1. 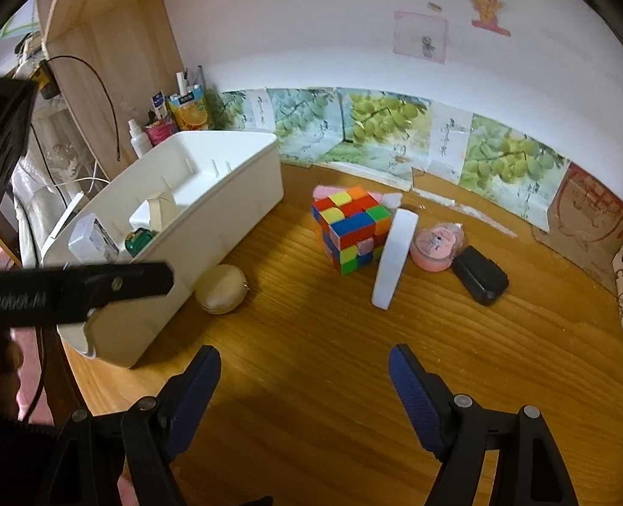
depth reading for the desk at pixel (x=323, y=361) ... 20.2 centimeters
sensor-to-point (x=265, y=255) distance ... 28.5 centimeters
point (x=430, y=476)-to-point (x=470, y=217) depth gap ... 16.3 centimeters
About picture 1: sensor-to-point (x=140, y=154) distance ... 47.9 centimeters
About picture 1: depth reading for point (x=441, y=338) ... 20.0 centimeters
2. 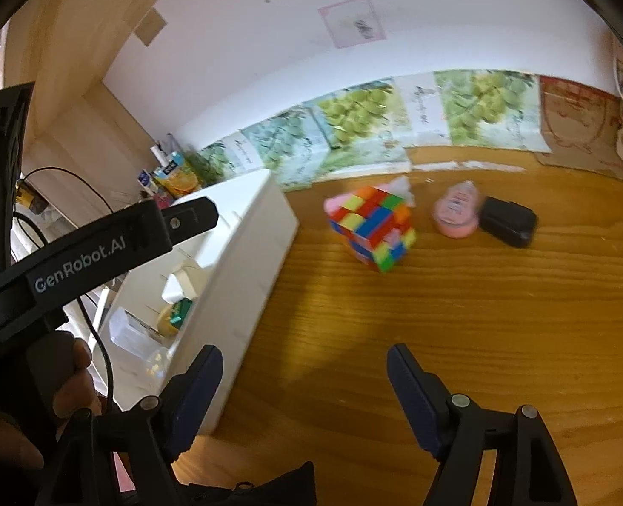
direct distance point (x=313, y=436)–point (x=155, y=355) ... 23.5 centimeters
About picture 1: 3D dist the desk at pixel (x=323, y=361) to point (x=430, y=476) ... 13.4 centimeters
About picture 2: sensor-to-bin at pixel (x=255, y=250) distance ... 27.1 centimeters
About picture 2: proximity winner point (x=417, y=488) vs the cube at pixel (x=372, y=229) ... Point (x=417, y=488)
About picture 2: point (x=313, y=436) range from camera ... 17.6 centimeters
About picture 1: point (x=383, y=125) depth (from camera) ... 37.9 centimeters
